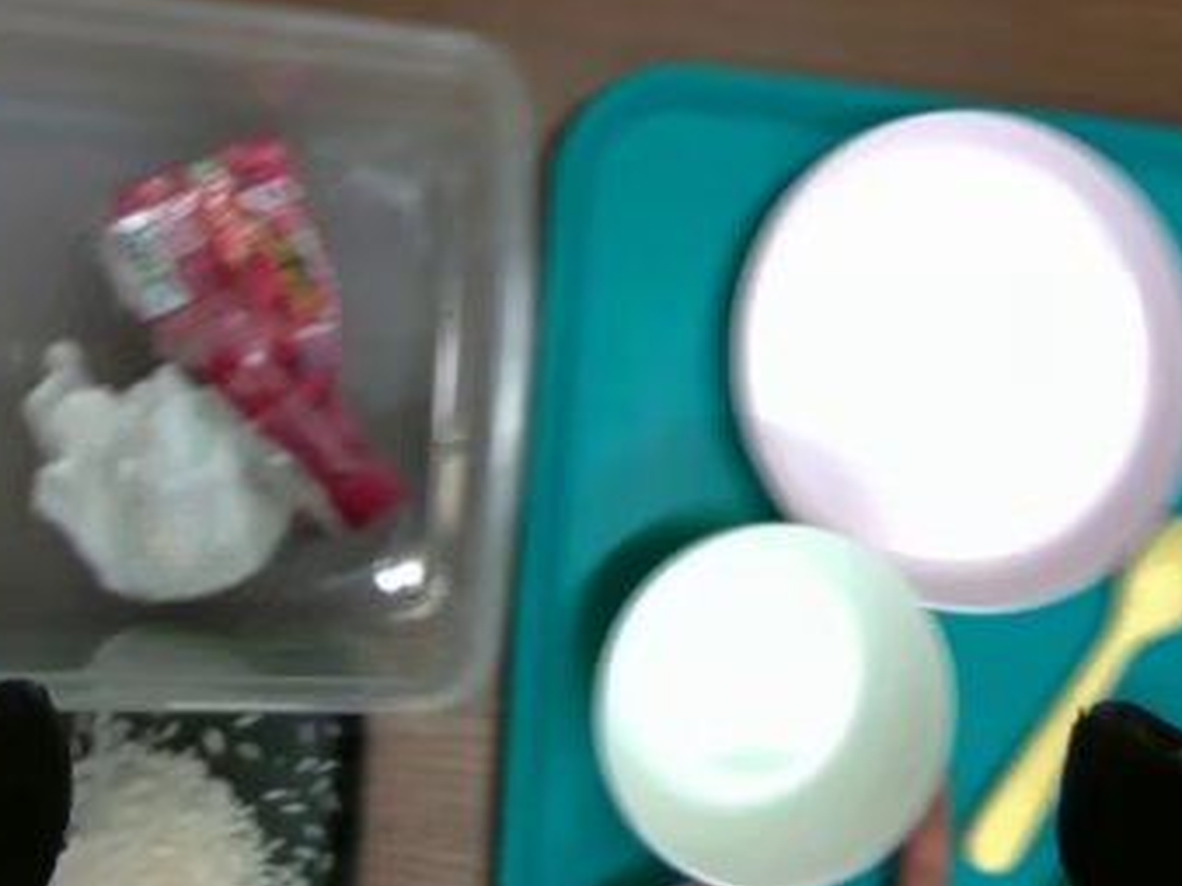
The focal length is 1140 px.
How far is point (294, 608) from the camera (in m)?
0.387
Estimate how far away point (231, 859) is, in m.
0.381
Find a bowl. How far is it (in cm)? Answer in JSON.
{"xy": [779, 706], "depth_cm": 40.4}
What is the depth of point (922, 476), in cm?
42.8
